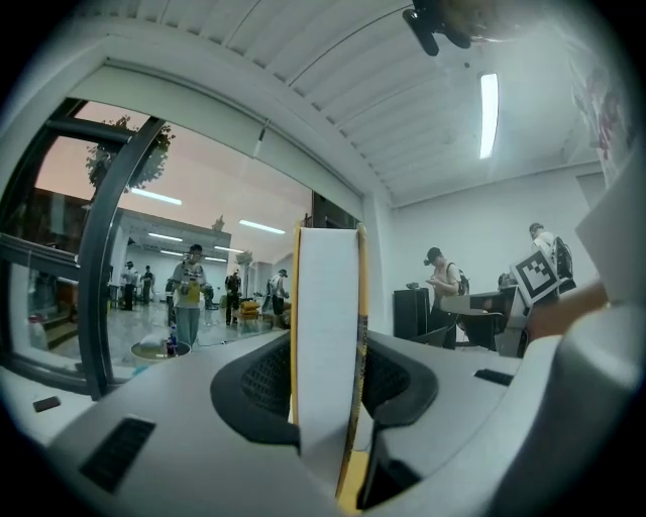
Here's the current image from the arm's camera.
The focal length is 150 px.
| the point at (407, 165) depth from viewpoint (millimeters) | 2113 |
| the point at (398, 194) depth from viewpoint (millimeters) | 2932 |
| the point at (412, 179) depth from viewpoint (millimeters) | 2435 |
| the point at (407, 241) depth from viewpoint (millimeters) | 2861 |
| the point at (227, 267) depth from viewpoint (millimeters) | 1004 |
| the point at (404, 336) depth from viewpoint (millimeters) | 2089 |
